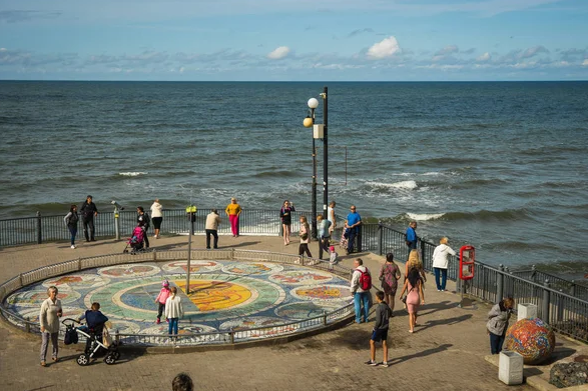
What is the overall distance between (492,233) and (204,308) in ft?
70.6

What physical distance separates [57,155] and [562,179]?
4112 centimetres

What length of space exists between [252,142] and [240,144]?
242 centimetres

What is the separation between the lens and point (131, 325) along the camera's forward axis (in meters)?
16.8

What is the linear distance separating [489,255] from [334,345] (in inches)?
694

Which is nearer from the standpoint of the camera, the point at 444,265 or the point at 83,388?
the point at 83,388

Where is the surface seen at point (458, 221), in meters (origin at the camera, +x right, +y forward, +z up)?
(8.59, 38.81, -1.36)

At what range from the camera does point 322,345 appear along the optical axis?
620 inches

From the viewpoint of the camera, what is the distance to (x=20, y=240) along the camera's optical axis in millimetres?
32209

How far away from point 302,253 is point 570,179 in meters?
35.3

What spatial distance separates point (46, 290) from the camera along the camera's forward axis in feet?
64.5

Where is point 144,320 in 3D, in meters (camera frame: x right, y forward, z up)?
(-3.47, 17.21, -2.91)

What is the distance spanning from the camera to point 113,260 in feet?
74.1

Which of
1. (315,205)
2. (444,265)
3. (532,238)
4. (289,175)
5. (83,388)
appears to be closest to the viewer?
(83,388)

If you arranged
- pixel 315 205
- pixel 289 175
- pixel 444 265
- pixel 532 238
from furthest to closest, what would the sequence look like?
pixel 289 175, pixel 532 238, pixel 315 205, pixel 444 265

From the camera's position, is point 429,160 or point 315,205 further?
point 429,160

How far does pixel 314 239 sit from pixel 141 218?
5.93m

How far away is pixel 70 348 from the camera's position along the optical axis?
15.2 meters

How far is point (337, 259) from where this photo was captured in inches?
920

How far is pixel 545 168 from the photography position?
58.3 m

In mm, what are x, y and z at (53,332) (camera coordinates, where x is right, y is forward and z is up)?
(-4652, 14334, -2656)

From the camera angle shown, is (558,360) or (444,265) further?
(444,265)

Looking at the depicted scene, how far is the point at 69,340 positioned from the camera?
14.9m
